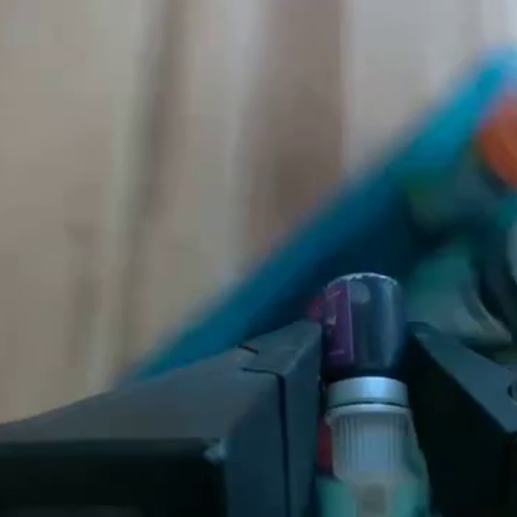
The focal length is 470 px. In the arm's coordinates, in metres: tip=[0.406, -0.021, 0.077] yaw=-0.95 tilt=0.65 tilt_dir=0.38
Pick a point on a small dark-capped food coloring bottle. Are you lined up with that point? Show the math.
Small dark-capped food coloring bottle: pixel (356, 323)
Spot straight below the gripper: (369, 337)
Gap right in the picture ~ -0.007 m
Gap up in the picture ~ 0.001 m
Picture right, in the arm's axes = (cos(yaw), sin(yaw)) = (cos(-0.95), sin(-0.95)) = (0.582, -0.813)
Picture up, in the arm's axes = (-sin(yaw), cos(yaw)) = (0.813, 0.582)
Move = gap right * picture right + gap up * picture up = -0.007 * (0.582, -0.813) + 0.001 * (0.813, 0.582) = (-0.003, 0.006) m
New position = tip + move = (0.406, -0.021) + (-0.003, 0.006) = (0.403, -0.015) m
Distance to move = sqrt((-0.003)**2 + 0.006**2) = 0.007 m
Lined up (within 0.02 m)? 0.007 < 0.02, so yes
